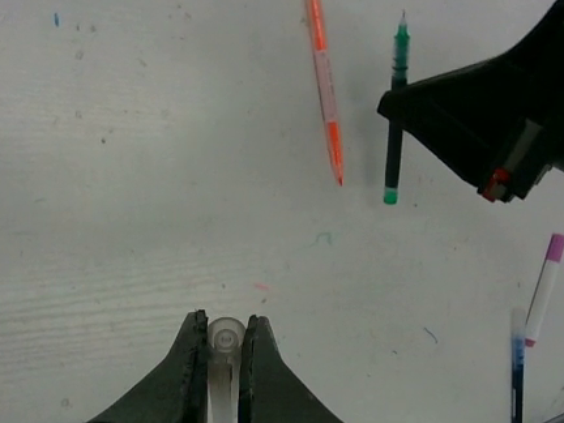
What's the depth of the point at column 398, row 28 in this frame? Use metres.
Seen from the camera, the point at column 398, row 28 lies at a depth of 0.388m.
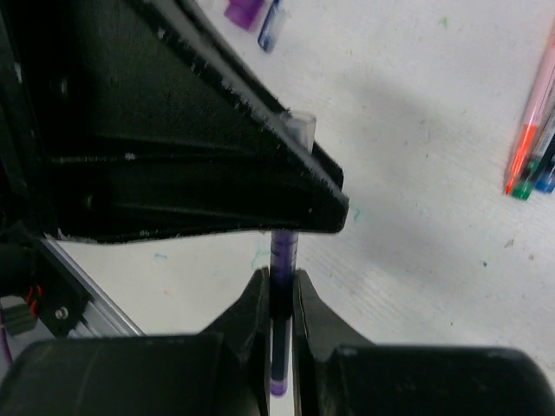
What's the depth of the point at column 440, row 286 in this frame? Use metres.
Seen from the camera, the point at column 440, row 286 lies at a depth of 0.243m.
